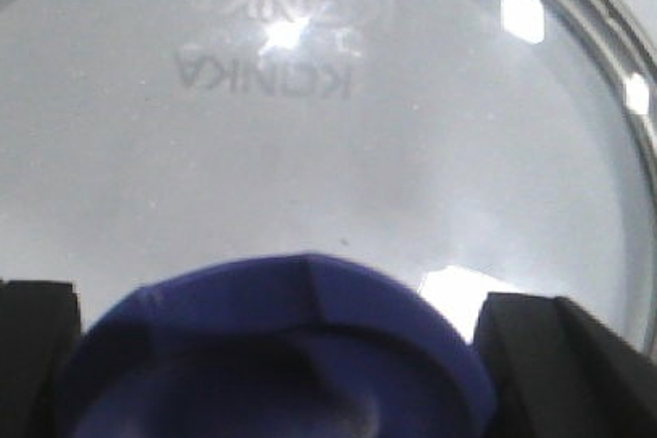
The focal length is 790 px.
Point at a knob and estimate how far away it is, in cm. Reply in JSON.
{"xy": [276, 416], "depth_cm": 9.8}
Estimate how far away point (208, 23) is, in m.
0.148
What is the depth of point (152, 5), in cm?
14.7
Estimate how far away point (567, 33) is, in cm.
15.1
